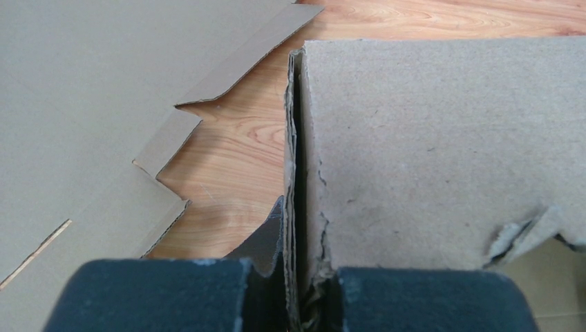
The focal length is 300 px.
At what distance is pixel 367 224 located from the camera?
0.218 ft

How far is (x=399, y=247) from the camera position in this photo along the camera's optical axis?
6.4 cm

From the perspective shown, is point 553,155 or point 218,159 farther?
point 218,159

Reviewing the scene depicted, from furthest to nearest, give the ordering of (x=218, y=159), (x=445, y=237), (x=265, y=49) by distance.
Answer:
(x=265, y=49)
(x=218, y=159)
(x=445, y=237)

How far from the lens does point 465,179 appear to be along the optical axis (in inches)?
2.90

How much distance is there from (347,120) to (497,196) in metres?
0.04

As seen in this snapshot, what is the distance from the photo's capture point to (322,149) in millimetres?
78

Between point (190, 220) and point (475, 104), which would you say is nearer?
point (475, 104)

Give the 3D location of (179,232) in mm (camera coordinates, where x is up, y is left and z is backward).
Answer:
(-48, 91, -227)

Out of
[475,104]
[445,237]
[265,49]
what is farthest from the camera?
[265,49]

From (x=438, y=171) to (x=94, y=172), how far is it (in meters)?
0.26

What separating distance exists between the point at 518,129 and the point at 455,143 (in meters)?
0.02

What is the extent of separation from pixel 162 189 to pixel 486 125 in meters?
0.23

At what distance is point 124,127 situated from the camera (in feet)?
0.84

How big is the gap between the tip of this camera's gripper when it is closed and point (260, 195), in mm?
98

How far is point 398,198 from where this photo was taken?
0.07 metres

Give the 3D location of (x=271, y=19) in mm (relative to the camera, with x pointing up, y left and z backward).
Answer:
(160, 28, -318)

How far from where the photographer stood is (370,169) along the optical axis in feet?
0.24

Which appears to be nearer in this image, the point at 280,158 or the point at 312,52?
the point at 312,52

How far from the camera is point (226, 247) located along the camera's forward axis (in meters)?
0.22

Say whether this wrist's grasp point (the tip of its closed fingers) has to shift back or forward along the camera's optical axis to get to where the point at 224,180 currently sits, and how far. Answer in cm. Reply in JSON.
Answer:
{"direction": "forward", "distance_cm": 9.6}

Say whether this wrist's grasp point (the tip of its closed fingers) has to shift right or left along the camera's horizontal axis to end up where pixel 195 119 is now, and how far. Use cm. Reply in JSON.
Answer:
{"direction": "left", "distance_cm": 7.5}

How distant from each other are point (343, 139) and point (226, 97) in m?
0.22

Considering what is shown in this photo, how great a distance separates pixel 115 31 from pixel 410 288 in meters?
0.36

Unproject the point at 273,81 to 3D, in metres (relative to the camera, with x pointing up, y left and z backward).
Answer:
(0.084, 0.024, -0.289)

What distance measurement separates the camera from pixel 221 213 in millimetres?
234

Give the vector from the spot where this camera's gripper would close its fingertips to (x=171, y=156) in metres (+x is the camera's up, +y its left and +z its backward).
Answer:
(0.026, 0.090, -0.064)
